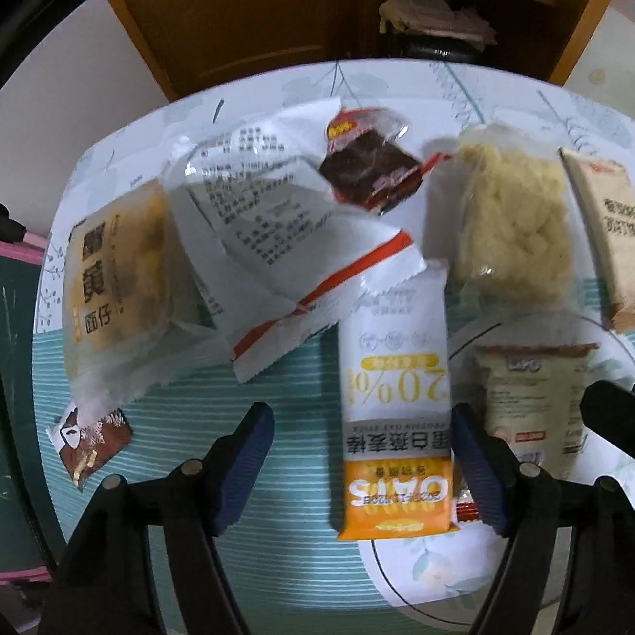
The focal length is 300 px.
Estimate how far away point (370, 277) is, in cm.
10.2
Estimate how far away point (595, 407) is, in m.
0.076
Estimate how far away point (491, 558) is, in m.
0.109
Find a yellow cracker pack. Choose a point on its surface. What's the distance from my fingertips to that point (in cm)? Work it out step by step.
Where the fingertips would meet: at (355, 409), depth: about 13.1 cm
Yellow cracker pack: at (397, 481), depth: about 9.9 cm
Ahead = object depth - fingertip depth = 9.9 - 13.1 = -3.2 cm
Right of the fingertips: about 1.5 cm
Down from the fingertips: about 2.0 cm
Distance = sqrt(ahead^2 + right^2 + down^2) = sqrt((-3.2)^2 + 1.5^2 + 2.0^2) = 4.1 cm
